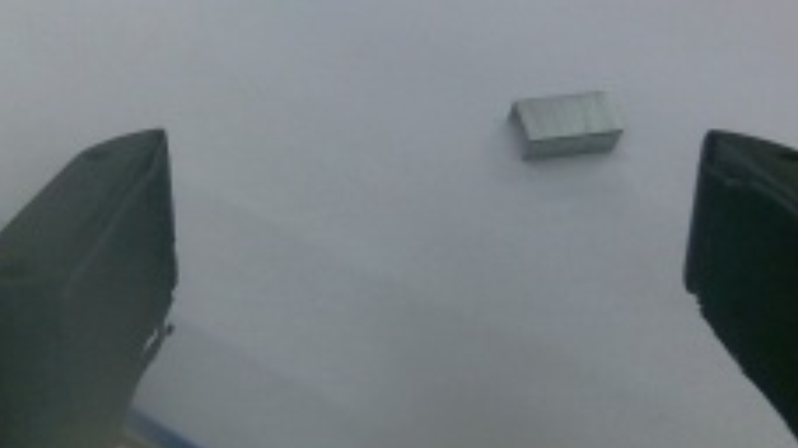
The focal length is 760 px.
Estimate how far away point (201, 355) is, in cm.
14.8
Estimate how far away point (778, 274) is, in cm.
8.2
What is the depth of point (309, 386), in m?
0.145
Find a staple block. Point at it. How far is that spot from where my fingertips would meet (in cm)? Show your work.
Where the fingertips would meet: at (422, 173), depth ≈ 11.2 cm
Staple block: at (568, 120), depth ≈ 18.0 cm
Forward = object depth − fingertip depth = 18.0 − 11.2 = 6.8 cm
Right of the fingertips ≈ 4.0 cm
Down from the fingertips ≈ -0.8 cm
Distance = √(forward² + right² + down²) = √(6.8² + 4.0² + (-0.8)²) = 7.9 cm
